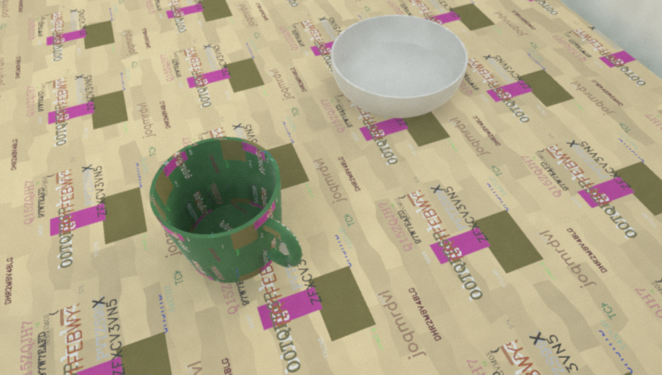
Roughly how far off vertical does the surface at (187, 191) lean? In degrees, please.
6
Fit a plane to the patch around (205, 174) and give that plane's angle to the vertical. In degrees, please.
5
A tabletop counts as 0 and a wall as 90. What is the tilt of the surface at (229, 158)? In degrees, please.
85
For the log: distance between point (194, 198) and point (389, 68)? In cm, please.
27.2
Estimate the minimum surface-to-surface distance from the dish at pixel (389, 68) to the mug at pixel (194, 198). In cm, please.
14.6
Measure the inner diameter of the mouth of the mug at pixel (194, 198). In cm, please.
8.9
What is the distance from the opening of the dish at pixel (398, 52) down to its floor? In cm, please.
3.1
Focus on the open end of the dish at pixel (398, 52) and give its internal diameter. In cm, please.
14.2
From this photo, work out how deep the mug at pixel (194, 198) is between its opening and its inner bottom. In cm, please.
7.5
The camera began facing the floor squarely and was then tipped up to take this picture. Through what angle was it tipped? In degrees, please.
38
